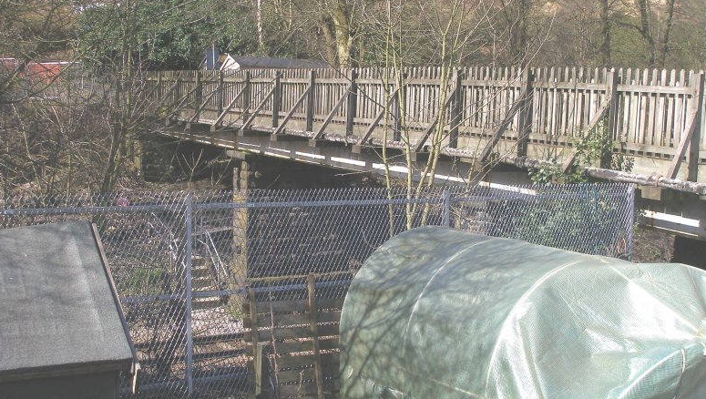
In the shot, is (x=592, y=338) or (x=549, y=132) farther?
(x=549, y=132)

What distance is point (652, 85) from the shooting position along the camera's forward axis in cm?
1010

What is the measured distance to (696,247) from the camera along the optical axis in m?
13.5

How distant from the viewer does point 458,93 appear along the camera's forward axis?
1249 cm

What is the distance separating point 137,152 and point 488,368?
13.5 metres

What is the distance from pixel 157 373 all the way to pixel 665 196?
6.45 meters

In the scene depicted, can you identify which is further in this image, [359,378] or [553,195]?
[553,195]

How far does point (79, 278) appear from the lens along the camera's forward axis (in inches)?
208

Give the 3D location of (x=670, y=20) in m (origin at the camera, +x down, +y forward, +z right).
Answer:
(-5.83, 25.17, 10.35)

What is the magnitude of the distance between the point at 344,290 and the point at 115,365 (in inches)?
199

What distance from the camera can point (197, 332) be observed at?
8.84m

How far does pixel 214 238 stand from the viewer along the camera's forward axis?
15.6 metres

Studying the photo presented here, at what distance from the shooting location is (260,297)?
35.2 feet

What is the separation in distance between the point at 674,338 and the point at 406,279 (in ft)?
7.95

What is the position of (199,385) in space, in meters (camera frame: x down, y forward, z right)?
(1.89, 7.88, -1.56)

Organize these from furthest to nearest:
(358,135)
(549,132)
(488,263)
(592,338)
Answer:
(358,135)
(549,132)
(488,263)
(592,338)

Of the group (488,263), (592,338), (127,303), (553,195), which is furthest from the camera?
(553,195)

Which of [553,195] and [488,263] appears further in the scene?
[553,195]

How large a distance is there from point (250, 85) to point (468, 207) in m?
11.4

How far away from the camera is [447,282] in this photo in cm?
620

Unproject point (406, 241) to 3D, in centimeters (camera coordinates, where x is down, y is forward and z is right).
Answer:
(40, 738, 51)

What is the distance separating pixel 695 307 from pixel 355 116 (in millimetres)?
10651

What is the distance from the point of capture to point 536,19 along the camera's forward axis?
24.4 meters
